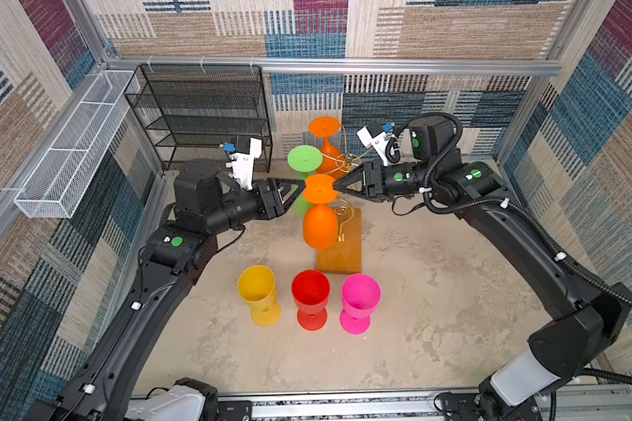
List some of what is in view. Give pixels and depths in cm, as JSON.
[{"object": "red wine glass", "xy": [311, 297], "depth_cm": 75.0}, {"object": "pink wine glass", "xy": [361, 294], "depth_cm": 81.1}, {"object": "yellow wine glass", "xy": [253, 286], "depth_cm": 80.6}, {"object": "black mesh shelf", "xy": [198, 110], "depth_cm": 111.0}]
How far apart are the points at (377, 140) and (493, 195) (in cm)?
23.0
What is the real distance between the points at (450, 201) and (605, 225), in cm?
55.8
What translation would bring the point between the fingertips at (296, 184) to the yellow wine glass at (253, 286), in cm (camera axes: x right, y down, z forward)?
-10.5, 22.6, 13.3
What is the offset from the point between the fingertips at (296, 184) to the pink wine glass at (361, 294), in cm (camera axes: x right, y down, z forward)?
14.1, 24.5, 13.7
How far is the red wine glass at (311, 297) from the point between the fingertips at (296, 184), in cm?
24.9
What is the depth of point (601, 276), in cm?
84.3
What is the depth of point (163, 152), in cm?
122.5
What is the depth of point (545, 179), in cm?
104.7
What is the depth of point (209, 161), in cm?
53.5
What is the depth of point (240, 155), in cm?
59.9
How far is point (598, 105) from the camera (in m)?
0.833
